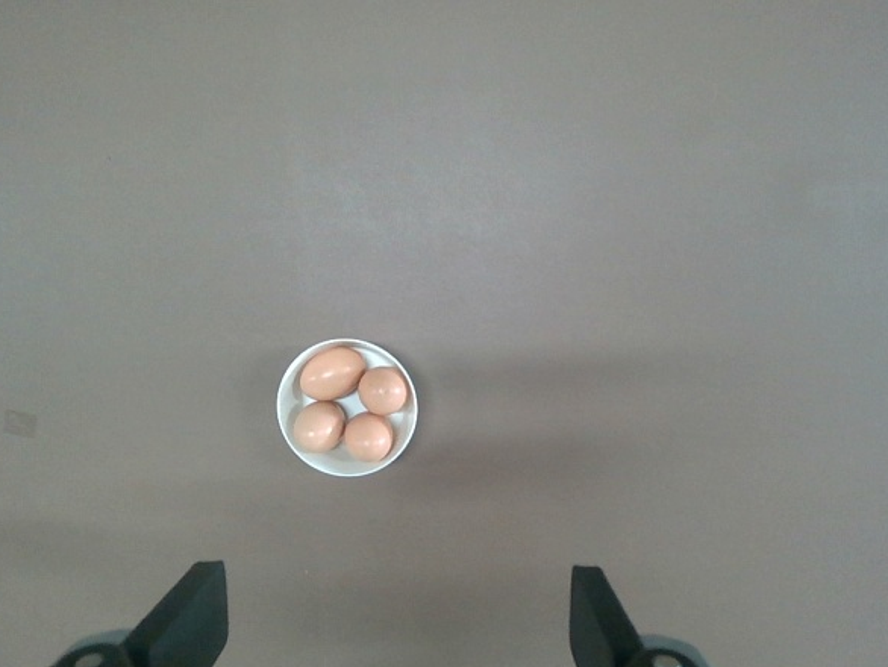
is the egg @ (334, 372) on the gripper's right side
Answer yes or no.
No

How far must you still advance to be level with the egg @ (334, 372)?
Estimated 33.8 centimeters.

